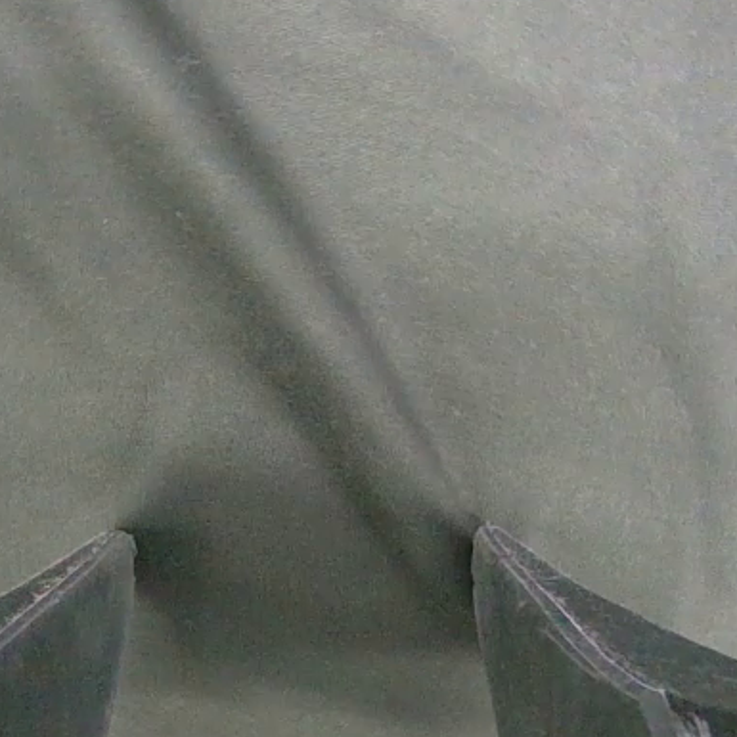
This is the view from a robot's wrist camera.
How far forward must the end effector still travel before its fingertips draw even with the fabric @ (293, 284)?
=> Roughly 3.0 centimeters ahead of the tips.
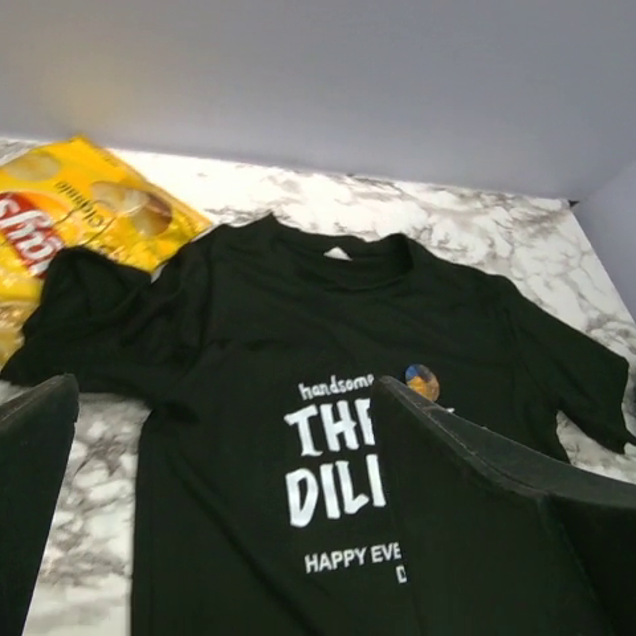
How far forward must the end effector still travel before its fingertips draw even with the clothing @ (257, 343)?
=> Roughly 22.5 centimeters ahead of the tips.
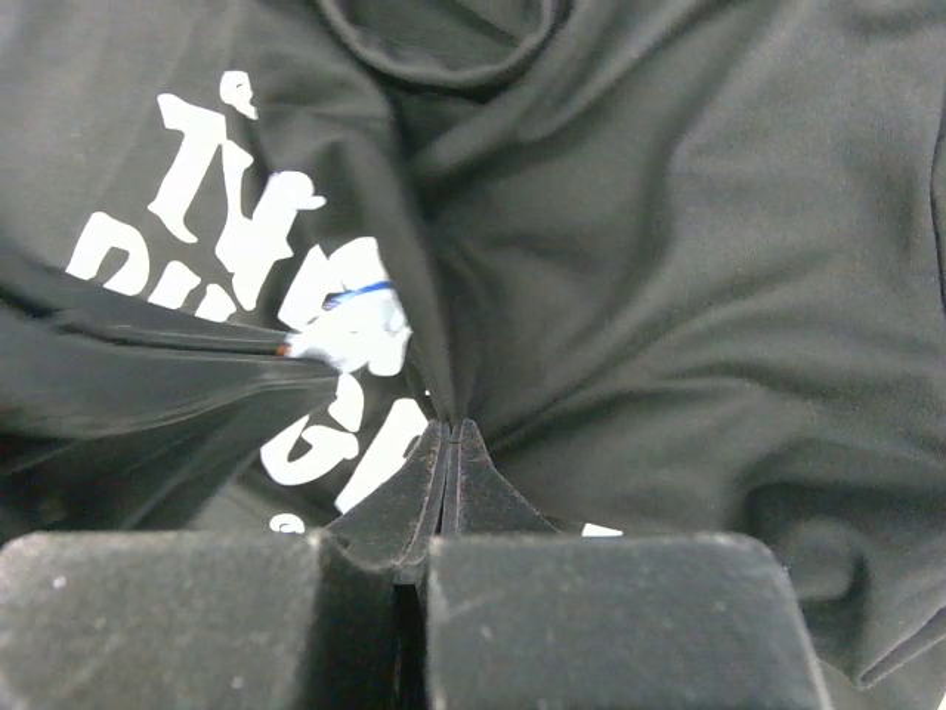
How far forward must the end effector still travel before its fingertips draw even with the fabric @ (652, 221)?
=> Roughly 4.1 centimeters ahead of the tips.
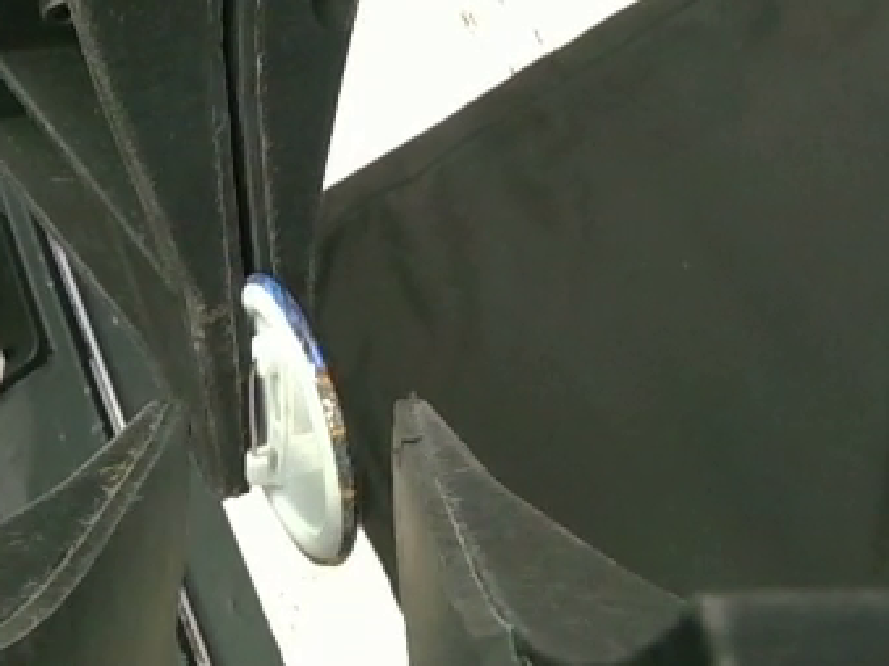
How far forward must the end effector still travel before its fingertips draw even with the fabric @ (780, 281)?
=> Roughly 14.4 centimeters ahead of the tips.
